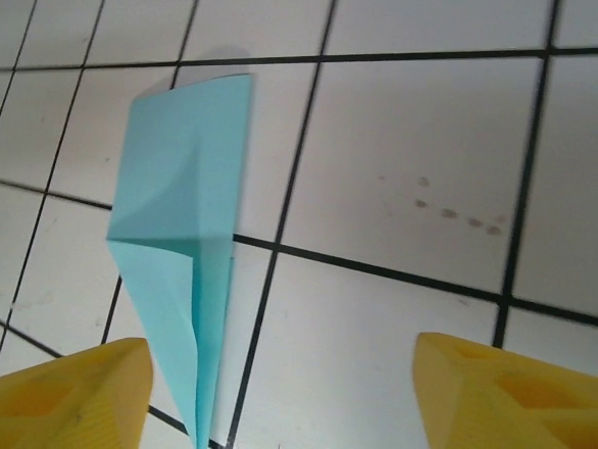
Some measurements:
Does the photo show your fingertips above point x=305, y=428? Yes
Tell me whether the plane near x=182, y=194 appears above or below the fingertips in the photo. Above
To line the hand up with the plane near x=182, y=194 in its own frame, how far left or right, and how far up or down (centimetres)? 5.4 cm to the left and 2.5 cm down
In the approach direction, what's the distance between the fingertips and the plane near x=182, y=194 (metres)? Roughly 0.145 m
